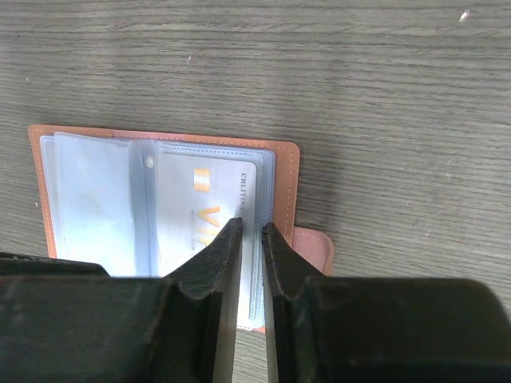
Q1. Work out how far the gripper fingertips are from the white credit card at (203, 191).
A1. roughly 29 mm

